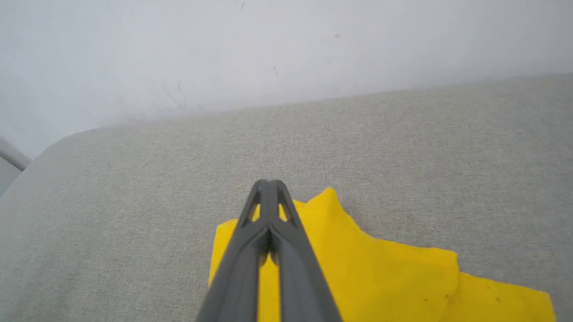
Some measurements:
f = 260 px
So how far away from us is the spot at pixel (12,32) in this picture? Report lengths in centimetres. 49.7 centimetres
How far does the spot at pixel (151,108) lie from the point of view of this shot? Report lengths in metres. 0.638 metres
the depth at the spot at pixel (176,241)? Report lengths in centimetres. 27.5 centimetres
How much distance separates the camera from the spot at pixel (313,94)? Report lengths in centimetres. 55.9 centimetres
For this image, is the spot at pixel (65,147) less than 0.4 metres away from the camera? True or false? false
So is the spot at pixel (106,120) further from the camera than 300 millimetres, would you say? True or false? true
